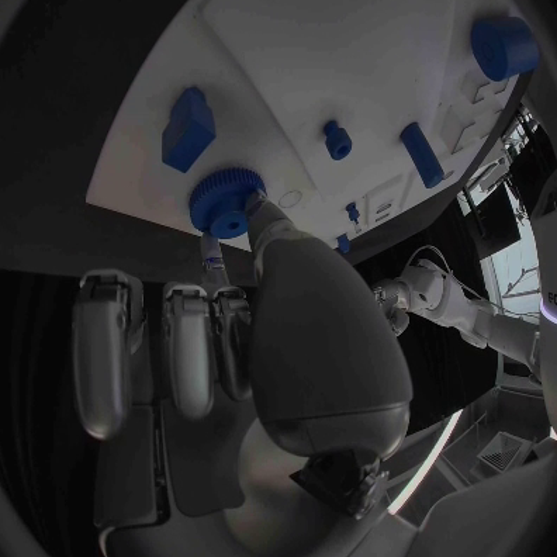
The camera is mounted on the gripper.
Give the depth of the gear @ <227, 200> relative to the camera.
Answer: Depth: 11.5 cm.
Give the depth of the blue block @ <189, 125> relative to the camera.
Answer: Depth: 5.2 cm.
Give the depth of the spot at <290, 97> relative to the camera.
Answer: Depth: 6.7 cm.
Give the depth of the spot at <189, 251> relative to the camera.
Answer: Depth: 19.5 cm.
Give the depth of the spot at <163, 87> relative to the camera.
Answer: Depth: 5.2 cm.
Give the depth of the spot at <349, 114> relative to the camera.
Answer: Depth: 8.2 cm.
